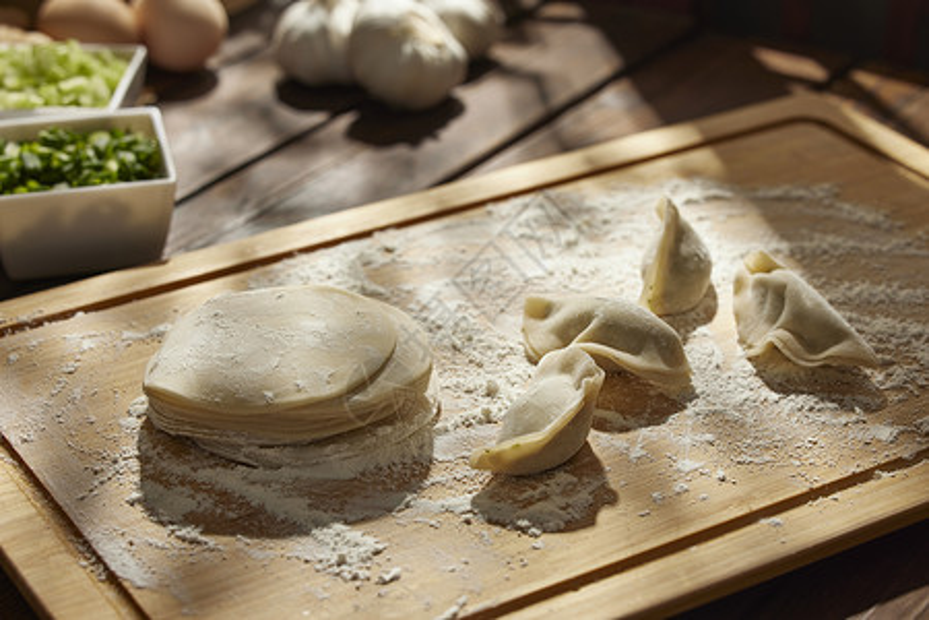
Prompt: I want to know how far the surface at (490, 52) is from the pleated dumpling @ (607, 335). In cm, please. No need to be exact.
Response: About 29 cm.

Prompt: Order the surface at (490, 52) and the surface at (519, 253) by distance to the camera: which is closest?
Response: The surface at (519, 253).

Prompt: Am I right that the surface at (259, 381) is closer to the camera than the surface at (316, 5), or not?
Response: Yes.

Prompt: camera to the pleated dumpling @ (607, 335) distance pls
In cm, please. No need to be exact.
Response: About 59 cm.

Prompt: How far off is the surface at (519, 253) from the surface at (316, 5) in cm? No need to be exact.
Response: About 20 cm.

